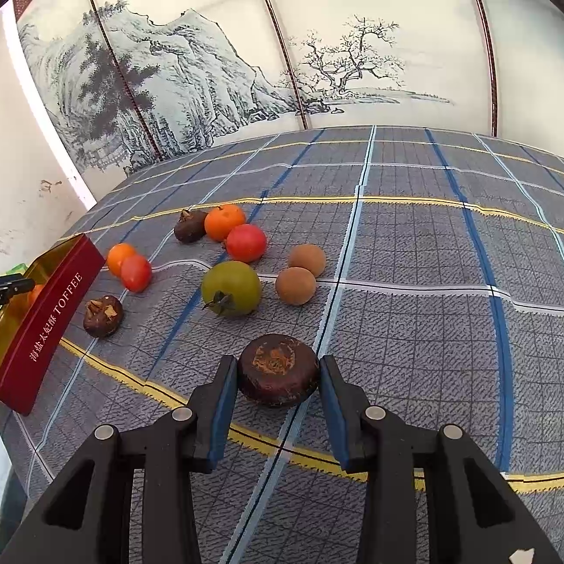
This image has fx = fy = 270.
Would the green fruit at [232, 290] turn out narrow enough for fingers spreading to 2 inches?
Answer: Yes
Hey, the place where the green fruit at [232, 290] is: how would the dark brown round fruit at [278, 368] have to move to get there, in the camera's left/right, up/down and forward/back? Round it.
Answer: Left by 1 inch; up by 1 inch; forward by 2 inches
